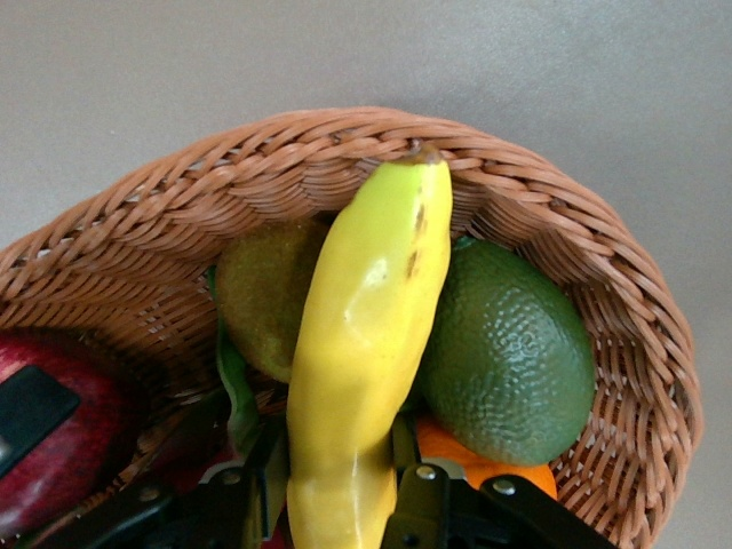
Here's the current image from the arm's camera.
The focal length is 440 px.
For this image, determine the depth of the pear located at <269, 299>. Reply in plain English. The pear located at <269, 299> lies at roughly 15.9 centimetres from the camera.
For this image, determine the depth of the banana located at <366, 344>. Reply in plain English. The banana located at <366, 344> lies at roughly 12.4 centimetres from the camera.
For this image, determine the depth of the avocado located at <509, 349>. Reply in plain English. The avocado located at <509, 349> lies at roughly 14.2 centimetres from the camera.
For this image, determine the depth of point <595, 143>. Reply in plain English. Point <595, 143> lies at roughly 19.5 centimetres from the camera.
